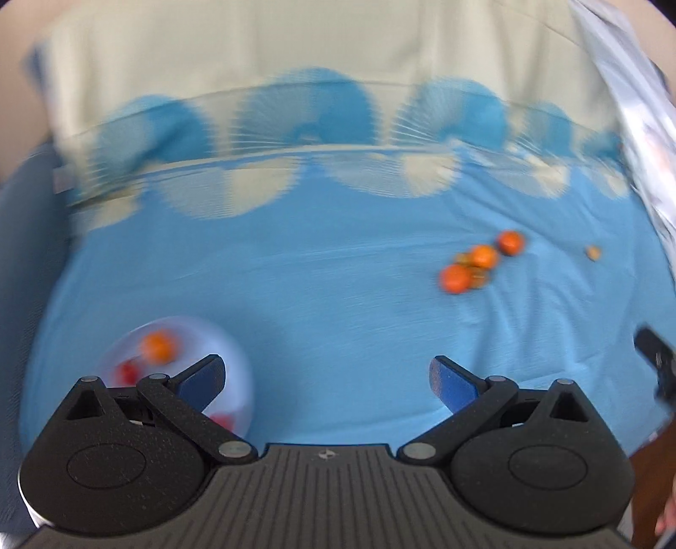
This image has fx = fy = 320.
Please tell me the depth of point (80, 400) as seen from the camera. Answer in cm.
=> It's roughly 6.7 cm from the lens.
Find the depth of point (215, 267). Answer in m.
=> Somewhere near 0.408 m.
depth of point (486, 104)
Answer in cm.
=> Point (486, 104) sits about 49.8 cm away.
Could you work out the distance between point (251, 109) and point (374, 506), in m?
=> Around 0.561 m.
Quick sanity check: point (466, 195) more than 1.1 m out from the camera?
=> No
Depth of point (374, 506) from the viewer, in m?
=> Point (374, 506) sits about 0.043 m away.
